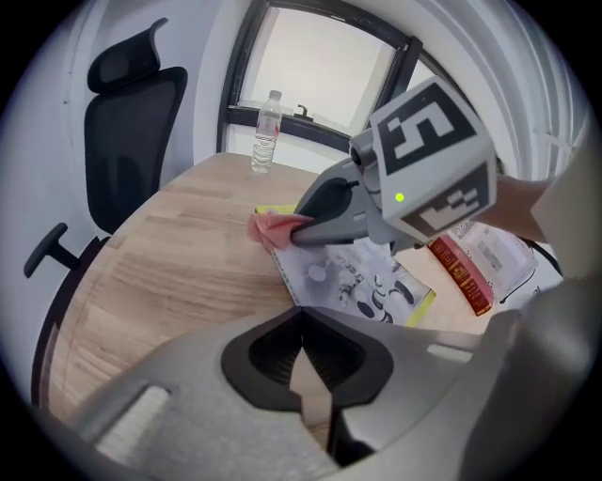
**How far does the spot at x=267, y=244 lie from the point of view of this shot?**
Estimated at 0.170 meters.

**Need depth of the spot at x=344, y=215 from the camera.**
Maybe 0.128 meters.

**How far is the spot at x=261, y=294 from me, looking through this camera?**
0.142 meters, roughly.

